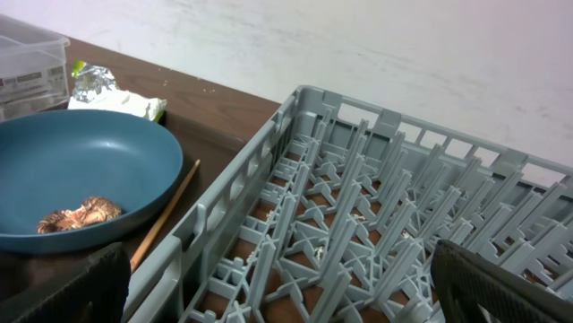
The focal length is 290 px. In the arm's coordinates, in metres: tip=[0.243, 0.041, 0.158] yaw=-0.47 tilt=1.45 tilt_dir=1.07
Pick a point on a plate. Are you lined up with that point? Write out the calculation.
Plate: at (81, 161)
Where the gripper would land if lowered straight down: below the image
Error right in the image ~ -0.219 m
Error up in the image ~ 0.228 m
Image right, in the arm's axes = (cos(yaw), sin(yaw)) = (cos(-0.47), sin(-0.47)) = (0.892, -0.453)
Image up, in the arm's axes = (-sin(yaw), cos(yaw)) = (0.453, 0.892)
Move = error right * image right + error up * image up = -0.219 * (0.892, -0.453) + 0.228 * (0.453, 0.892) = (-0.092, 0.303) m
Goal = tip + move = (0.243, 0.041) + (-0.092, 0.303) = (0.151, 0.344) m
Length of the move = sqrt((-0.092)**2 + 0.303**2) = 0.317 m
Lined up (within 0.02 m)? 0.317 >= 0.02, so no
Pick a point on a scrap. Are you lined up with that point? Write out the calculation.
Scrap: at (77, 215)
Where the gripper would land if lowered straight down: below the image
Error right in the image ~ -0.168 m
Error up in the image ~ 0.136 m
Image right, in the arm's axes = (cos(yaw), sin(yaw)) = (cos(-0.47), sin(-0.47)) = (0.892, -0.453)
Image up, in the arm's axes = (-sin(yaw), cos(yaw)) = (0.453, 0.892)
Move = error right * image right + error up * image up = -0.168 * (0.892, -0.453) + 0.136 * (0.453, 0.892) = (-0.088, 0.197) m
Goal = tip + move = (0.243, 0.041) + (-0.088, 0.197) = (0.155, 0.238) m
Length of the move = sqrt((-0.088)**2 + 0.197**2) = 0.216 m
Lined up (within 0.02 m)? 0.216 >= 0.02, so no
